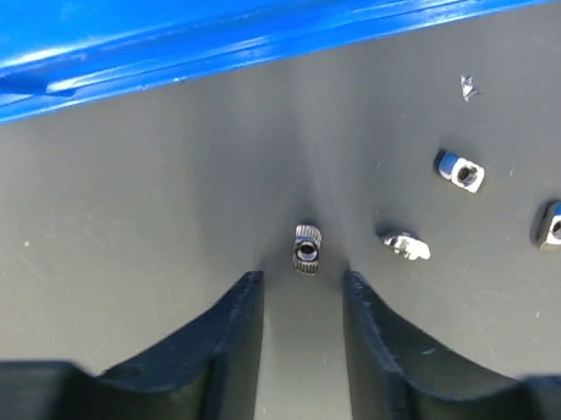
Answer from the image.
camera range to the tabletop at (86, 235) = 15.4cm
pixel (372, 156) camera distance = 14.3cm
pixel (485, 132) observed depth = 13.9cm
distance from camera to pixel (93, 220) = 15.3cm
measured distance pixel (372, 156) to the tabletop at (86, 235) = 9.4cm
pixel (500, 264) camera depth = 14.6cm
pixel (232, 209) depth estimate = 14.9cm
